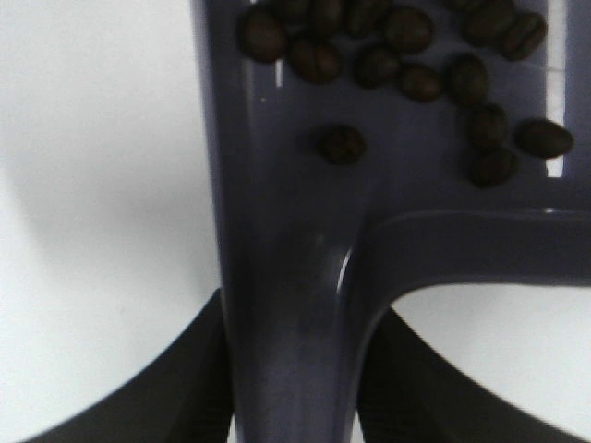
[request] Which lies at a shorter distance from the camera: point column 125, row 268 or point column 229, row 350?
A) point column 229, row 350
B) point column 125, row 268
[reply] A
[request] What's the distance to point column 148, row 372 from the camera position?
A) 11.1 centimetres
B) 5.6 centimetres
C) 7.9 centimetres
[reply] C
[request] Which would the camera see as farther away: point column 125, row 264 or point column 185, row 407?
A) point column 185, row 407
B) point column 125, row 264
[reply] B
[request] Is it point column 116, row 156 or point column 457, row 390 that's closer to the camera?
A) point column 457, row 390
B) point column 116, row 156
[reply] A
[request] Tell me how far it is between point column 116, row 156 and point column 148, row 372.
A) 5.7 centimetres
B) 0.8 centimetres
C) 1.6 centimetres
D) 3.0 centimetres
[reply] A
